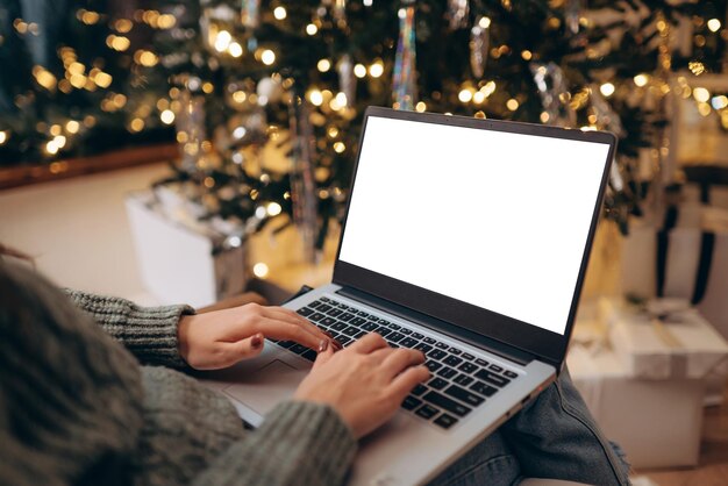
length estimate for the christmas ornament at <304, 176> (inches) = 11.6
the laptop key at <447, 404> measured length (inches) = 1.8
farther item, the christmas ornament at <304, 176> vs the laptop key at <447, 404> = christmas ornament
the screen bezel at <458, 307> width, estimated (inches) = 10.5
the christmas ornament at <304, 176> - width (inches) = 1.6
